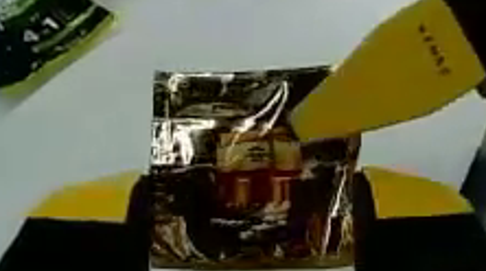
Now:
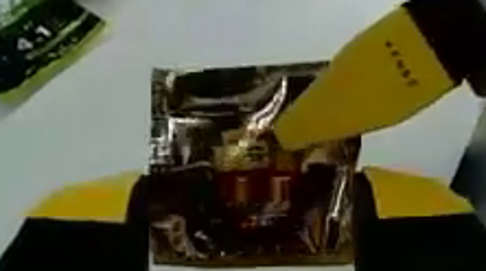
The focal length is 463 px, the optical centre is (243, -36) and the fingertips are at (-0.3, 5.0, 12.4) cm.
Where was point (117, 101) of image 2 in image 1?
[121, 99]
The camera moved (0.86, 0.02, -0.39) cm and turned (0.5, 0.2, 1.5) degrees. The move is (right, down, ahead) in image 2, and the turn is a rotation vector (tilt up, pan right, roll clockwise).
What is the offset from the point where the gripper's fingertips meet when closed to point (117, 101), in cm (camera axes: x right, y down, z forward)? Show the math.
Match in image 1: (121, 99)
Lens distortion: too large to triangulate
Depth ≈ 32.4 cm
Right of the camera ≈ -9.4 cm
Down from the camera ≈ 10.2 cm
Offset = (right, down, depth) - fingertips = (-9.4, 10.2, 32.4) - (-0.3, 5.0, 12.4) = (-9.1, 5.2, 20.0) cm
Between the fingers? no
